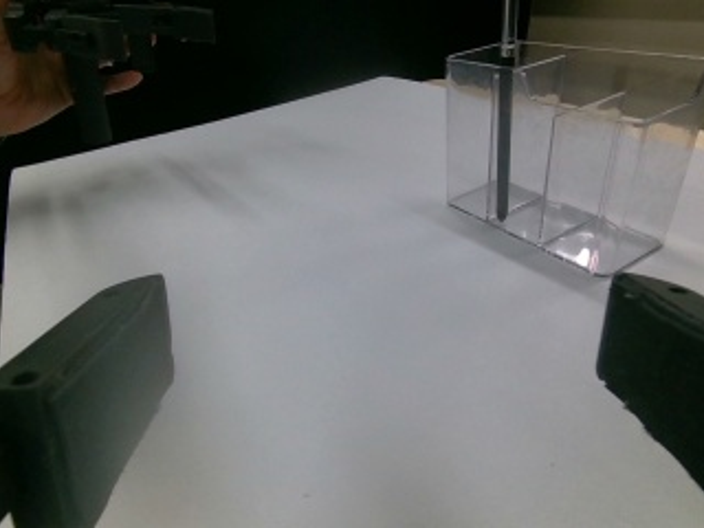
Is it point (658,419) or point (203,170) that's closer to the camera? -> That's point (658,419).
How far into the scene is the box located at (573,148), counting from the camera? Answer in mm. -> Estimated at 238 millimeters.
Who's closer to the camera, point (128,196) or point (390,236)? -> That would be point (390,236).
